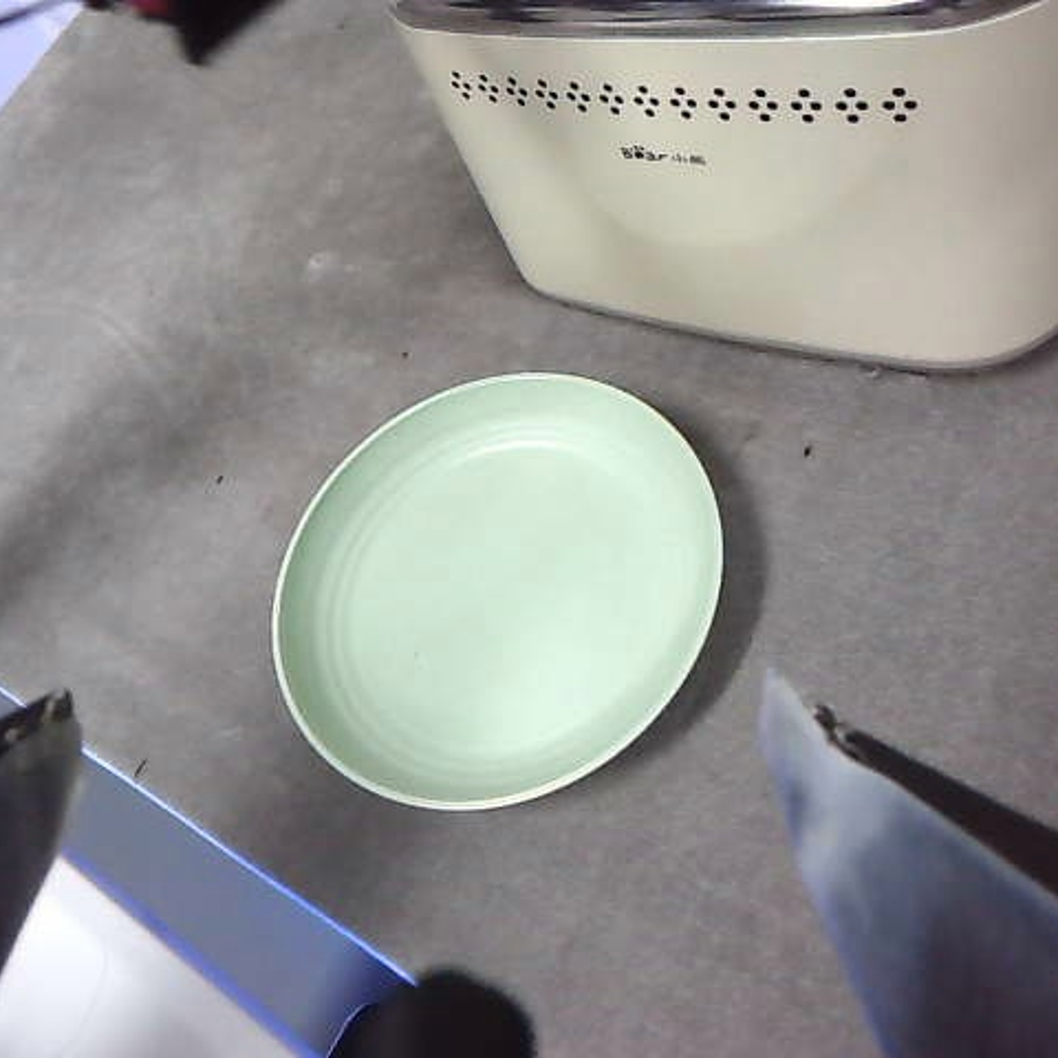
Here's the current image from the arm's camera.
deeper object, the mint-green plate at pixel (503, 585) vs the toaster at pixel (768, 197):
The mint-green plate.
